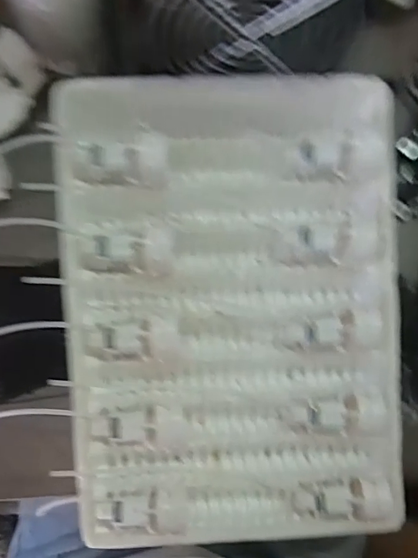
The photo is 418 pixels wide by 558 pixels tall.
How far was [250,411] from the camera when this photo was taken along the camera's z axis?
1.231 feet

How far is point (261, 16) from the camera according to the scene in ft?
1.147

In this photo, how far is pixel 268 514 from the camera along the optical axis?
0.349 m

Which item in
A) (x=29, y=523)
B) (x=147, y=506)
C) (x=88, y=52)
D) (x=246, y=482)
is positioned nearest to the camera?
(x=147, y=506)

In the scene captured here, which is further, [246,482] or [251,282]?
[251,282]

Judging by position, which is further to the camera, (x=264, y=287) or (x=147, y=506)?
(x=264, y=287)

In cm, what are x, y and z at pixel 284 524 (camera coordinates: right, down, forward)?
(6.0, 19.3, 34.0)

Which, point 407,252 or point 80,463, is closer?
point 80,463

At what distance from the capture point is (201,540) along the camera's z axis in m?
0.319

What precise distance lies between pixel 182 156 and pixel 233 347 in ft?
0.480

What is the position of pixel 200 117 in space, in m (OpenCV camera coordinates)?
(-0.007, -0.114, 0.403)

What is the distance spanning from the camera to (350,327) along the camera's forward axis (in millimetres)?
361

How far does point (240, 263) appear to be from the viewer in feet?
1.325

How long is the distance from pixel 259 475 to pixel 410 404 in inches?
5.58

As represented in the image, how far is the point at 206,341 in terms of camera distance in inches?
15.11

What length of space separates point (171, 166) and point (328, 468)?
265 millimetres

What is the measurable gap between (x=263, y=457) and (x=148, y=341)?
0.451 feet

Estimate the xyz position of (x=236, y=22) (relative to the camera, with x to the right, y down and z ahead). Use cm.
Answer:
(1.7, -15.4, 35.2)

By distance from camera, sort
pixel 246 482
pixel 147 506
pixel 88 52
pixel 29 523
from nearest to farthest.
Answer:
pixel 147 506
pixel 246 482
pixel 88 52
pixel 29 523

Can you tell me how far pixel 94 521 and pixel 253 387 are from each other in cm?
16.3

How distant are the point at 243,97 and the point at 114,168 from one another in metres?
0.111

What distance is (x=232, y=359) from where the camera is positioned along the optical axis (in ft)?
1.260

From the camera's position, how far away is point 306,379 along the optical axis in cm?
38.7
